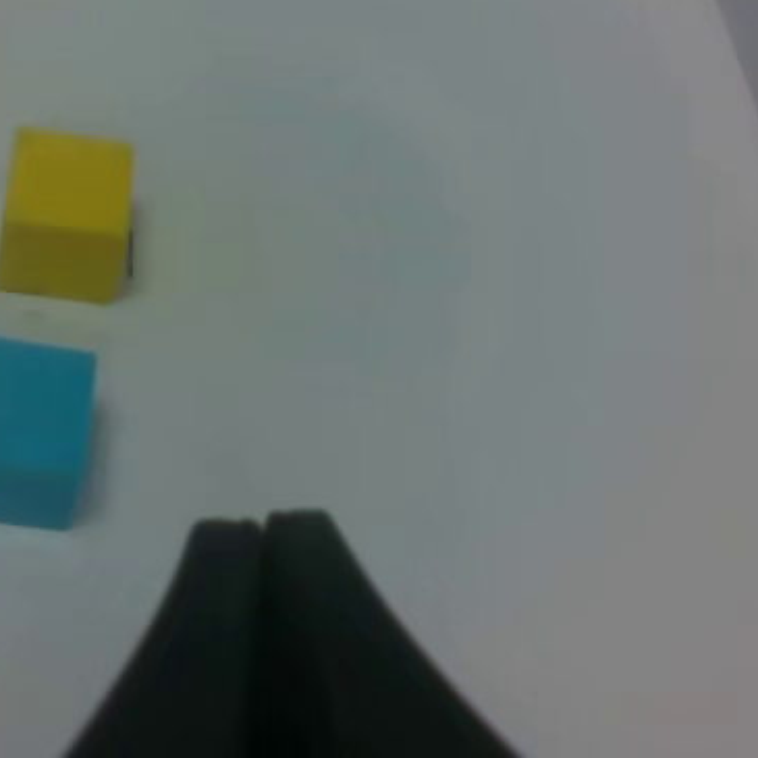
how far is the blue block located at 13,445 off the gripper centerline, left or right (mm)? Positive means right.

-50

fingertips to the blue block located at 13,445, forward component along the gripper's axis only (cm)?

20.5

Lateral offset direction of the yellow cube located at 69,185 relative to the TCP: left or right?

left

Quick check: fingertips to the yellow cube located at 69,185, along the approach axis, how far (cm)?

28.4

